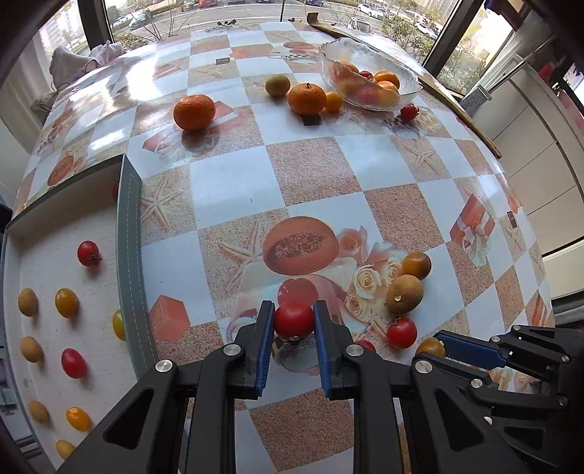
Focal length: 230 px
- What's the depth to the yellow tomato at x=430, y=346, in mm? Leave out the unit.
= 119
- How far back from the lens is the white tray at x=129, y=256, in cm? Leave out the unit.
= 11.7
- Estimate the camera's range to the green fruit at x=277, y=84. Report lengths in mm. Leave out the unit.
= 184
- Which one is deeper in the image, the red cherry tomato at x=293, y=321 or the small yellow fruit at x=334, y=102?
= small yellow fruit
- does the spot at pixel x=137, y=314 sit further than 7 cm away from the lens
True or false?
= true
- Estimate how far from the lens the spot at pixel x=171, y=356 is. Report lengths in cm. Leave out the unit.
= 12.0
